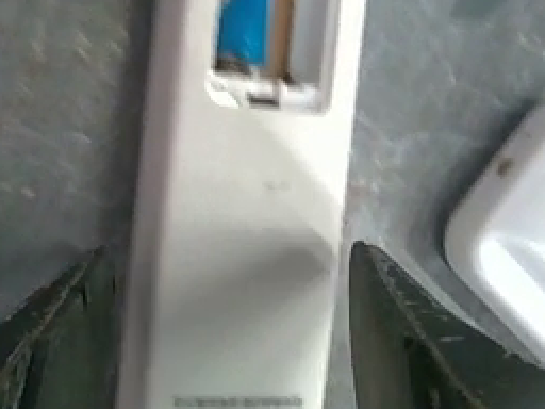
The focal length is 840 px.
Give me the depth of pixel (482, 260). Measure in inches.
Depth: 7.0 in.

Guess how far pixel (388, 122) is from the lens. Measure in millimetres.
Somewhere near 182 mm.

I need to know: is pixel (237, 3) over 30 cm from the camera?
No

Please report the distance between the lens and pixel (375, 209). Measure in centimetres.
It's 18.3 cm away.

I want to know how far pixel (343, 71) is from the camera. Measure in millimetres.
It's about 150 mm away.

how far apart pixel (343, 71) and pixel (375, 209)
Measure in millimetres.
Roughly 42 mm.

